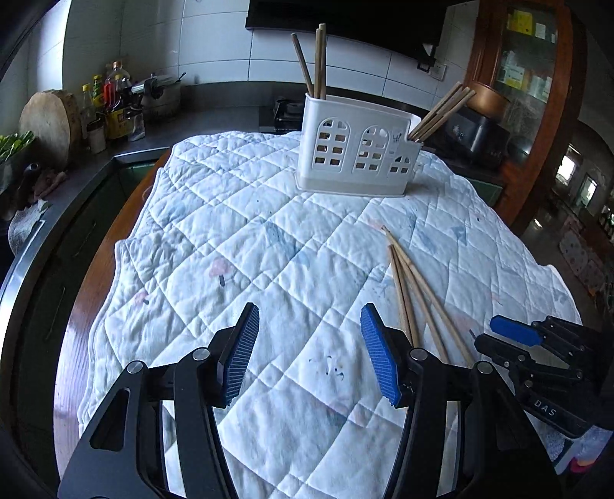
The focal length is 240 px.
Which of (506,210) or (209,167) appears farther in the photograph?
(506,210)

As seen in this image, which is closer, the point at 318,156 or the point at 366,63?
the point at 318,156

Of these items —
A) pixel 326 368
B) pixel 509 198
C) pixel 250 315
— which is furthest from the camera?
pixel 509 198

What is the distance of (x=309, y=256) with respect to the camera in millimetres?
260

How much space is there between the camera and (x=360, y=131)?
293 mm

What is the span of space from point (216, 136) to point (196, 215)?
32.4 centimetres

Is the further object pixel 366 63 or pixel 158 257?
pixel 366 63

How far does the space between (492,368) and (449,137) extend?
1164 millimetres

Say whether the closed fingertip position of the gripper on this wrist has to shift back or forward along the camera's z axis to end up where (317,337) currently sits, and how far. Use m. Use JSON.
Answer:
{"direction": "forward", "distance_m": 0.061}

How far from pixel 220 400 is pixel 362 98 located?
1230 millimetres

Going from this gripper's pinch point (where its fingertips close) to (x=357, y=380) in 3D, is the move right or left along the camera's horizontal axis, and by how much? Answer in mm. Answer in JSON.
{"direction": "right", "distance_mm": 38}

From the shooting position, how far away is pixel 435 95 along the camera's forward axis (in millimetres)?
988

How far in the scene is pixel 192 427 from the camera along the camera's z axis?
0.042 meters

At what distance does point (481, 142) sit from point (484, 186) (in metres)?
0.196

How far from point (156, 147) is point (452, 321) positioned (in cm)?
73.2

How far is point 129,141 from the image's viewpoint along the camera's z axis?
21.09 inches

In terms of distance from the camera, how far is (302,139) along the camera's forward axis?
324 millimetres

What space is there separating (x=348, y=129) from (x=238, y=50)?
890 millimetres

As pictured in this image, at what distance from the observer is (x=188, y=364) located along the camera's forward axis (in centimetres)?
6.7

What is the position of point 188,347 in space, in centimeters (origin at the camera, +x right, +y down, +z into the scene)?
(-10.0, 8.3, 16.6)

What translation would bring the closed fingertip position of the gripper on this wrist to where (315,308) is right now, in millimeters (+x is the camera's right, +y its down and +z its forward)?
(5, 20, 83)

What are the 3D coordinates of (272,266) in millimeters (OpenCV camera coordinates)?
(-39, 19, 242)

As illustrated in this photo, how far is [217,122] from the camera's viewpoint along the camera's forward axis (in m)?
0.673

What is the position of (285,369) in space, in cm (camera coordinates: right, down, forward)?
(-1.9, 9.5, 16.7)

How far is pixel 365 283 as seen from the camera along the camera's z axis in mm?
241

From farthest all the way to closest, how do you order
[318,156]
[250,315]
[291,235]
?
[318,156] > [291,235] > [250,315]

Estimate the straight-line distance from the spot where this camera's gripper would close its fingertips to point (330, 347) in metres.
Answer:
0.075
